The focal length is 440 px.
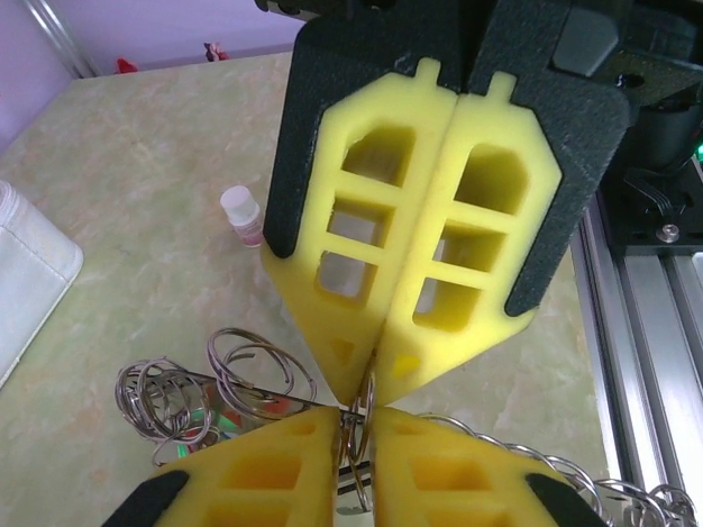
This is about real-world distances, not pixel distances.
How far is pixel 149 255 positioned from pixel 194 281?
0.222ft

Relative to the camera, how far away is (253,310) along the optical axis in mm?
352

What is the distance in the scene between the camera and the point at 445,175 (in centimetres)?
7.0

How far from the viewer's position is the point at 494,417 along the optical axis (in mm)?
266

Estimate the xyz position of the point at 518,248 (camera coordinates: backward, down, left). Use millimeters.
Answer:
(-74, -2, -28)

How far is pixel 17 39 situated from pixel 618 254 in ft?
2.738

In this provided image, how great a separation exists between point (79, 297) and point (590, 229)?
0.441m

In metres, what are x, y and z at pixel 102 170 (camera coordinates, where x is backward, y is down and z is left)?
(-0.527, -0.113, 0.301)

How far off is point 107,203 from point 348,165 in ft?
1.597

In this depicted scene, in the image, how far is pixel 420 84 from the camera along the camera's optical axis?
0.066 metres

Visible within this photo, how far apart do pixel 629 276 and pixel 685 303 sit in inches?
1.39

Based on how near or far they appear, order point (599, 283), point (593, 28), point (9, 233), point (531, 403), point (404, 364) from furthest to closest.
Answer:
point (9, 233) > point (599, 283) > point (531, 403) > point (404, 364) > point (593, 28)

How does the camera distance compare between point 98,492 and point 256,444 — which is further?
point 98,492

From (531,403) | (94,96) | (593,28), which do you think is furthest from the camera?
(94,96)

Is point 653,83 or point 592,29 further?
point 653,83

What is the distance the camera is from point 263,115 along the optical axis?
531 mm

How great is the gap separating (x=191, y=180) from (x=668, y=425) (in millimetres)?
458

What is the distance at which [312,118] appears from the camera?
6.8 cm

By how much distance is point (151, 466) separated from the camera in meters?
0.289

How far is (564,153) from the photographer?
68mm

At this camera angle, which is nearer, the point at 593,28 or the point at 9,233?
the point at 593,28

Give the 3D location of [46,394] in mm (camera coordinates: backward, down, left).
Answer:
(-341, 103, 239)

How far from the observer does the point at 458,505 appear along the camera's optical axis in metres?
0.058
